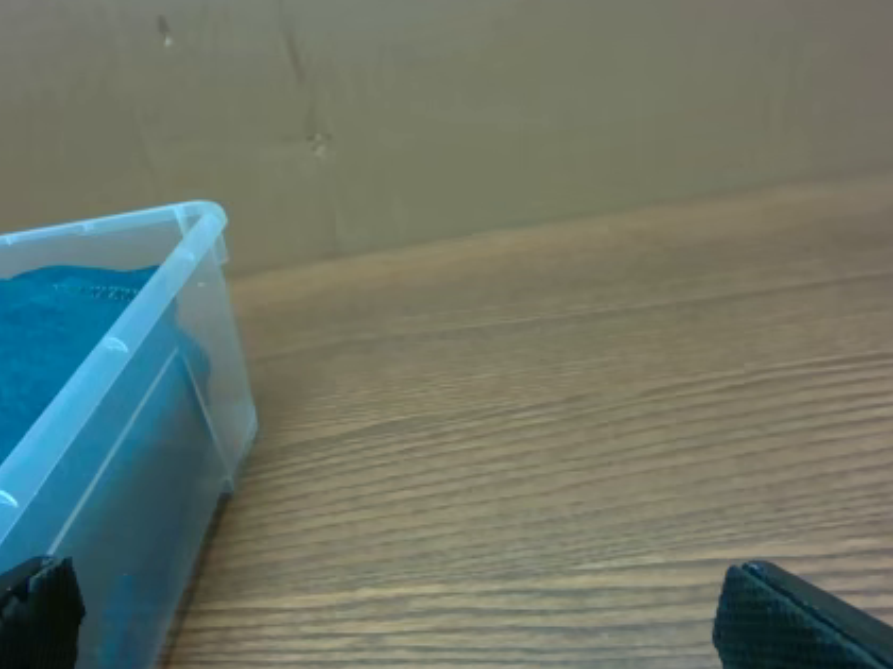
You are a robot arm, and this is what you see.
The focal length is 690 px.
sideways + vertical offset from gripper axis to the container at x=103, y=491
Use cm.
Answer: 10.7 cm to the left / 8.1 cm down
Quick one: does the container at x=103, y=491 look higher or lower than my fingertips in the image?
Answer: higher
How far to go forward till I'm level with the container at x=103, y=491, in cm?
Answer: 13.2 cm
